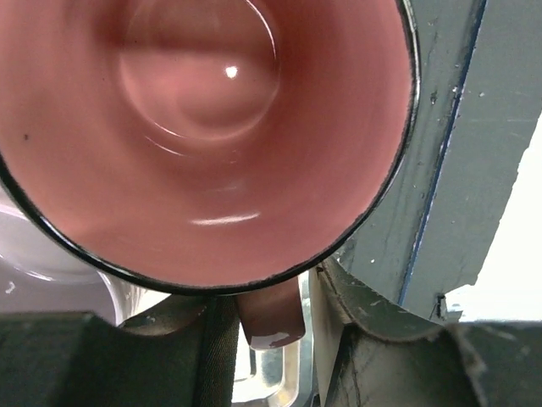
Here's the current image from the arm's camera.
* **point column 321, row 326 to point column 362, row 94 dist (inches):** 2.6
* **camera range to point column 362, row 94 (inches):** 3.7
* **point column 321, row 326 observed depth (inches):** 4.3
* **depth reading for point column 465, row 41 (inches):** 7.3
